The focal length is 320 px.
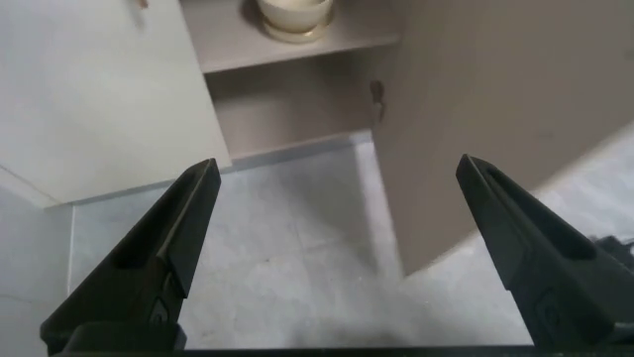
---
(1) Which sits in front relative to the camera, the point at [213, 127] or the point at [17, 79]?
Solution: the point at [17, 79]
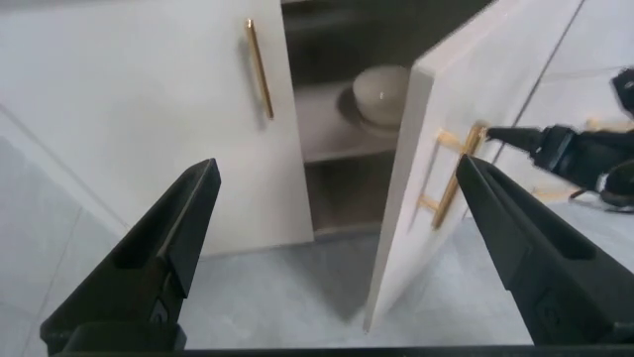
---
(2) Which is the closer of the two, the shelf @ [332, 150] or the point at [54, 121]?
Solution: the point at [54, 121]
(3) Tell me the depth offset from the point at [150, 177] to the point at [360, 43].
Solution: 25.9 cm
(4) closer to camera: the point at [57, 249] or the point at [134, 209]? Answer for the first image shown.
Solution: the point at [57, 249]
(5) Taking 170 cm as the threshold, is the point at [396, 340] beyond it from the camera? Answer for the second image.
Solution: nope
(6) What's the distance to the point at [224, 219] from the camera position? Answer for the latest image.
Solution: 73.6 cm
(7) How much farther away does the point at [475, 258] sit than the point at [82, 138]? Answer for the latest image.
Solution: 40.5 cm
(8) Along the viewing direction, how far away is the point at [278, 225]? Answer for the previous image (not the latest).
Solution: 86.5 cm
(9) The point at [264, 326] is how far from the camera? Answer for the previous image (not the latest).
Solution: 74.8 cm
